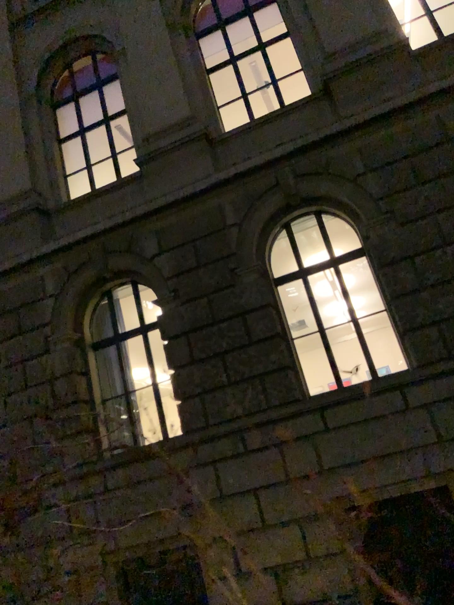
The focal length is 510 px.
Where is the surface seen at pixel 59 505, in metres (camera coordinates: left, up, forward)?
(0.46, -0.58, 1.40)

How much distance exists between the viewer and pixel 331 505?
0.97 m

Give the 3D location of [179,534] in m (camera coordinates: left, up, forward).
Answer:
(0.13, -0.68, 1.44)

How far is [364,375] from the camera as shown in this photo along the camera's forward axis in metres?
1.48

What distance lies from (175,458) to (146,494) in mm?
191

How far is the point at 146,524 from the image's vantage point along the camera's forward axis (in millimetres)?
1479

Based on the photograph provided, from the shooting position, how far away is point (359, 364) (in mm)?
1455

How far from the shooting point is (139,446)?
1.35m

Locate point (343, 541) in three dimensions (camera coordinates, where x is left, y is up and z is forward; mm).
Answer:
(-223, -467, 965)

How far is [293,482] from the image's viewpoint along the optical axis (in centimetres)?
116

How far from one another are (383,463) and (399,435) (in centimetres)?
41

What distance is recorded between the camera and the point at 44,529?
54.8 inches

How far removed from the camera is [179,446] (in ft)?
4.37

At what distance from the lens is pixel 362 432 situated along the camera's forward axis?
116 centimetres
